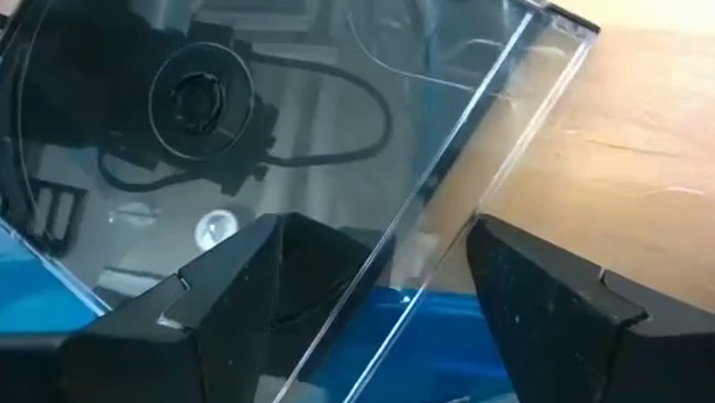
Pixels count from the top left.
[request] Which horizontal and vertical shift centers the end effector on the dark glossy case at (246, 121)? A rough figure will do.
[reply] 36 millimeters to the left / 23 millimeters up
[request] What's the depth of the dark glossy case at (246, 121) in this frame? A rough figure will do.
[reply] Approx. 123 millimeters
